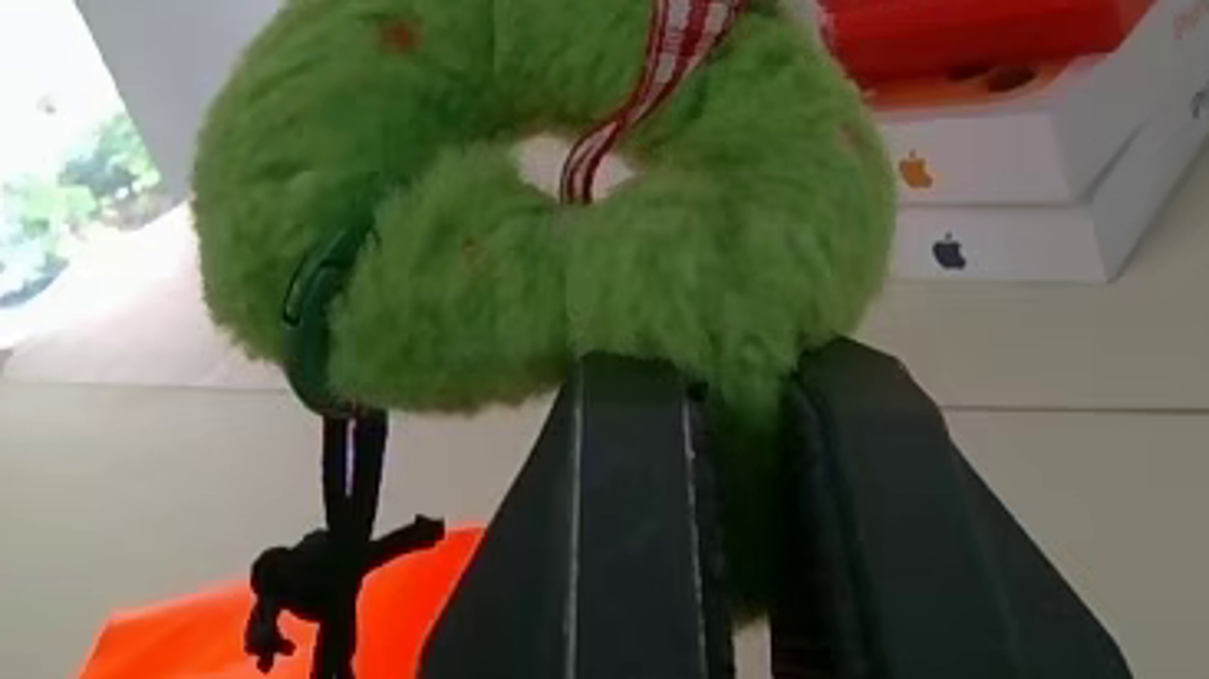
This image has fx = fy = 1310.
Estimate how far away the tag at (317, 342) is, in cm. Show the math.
True size: about 1.4 cm
Edge pixels: (310, 406), (329, 235)
Size in the image = sqrt((329 - 310)^2 + (406 - 235)^2) = 172 px
Depth = focal length * true size / size in the image = 1310 * 1.4 / 172 = 10.7 cm
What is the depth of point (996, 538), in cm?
7.1
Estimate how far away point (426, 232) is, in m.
0.101
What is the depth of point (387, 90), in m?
0.108
